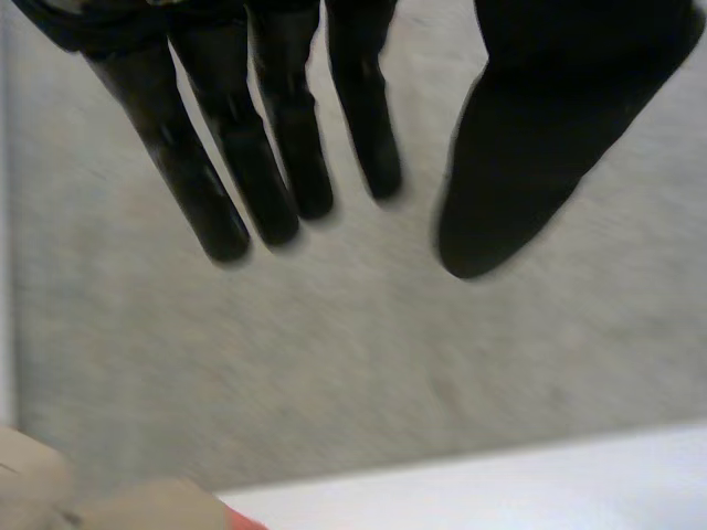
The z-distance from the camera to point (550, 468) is 57.8 cm.
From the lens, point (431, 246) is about 66.5 cm away.
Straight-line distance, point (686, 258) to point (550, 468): 42.5 cm.
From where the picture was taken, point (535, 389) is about 66.8 cm away.
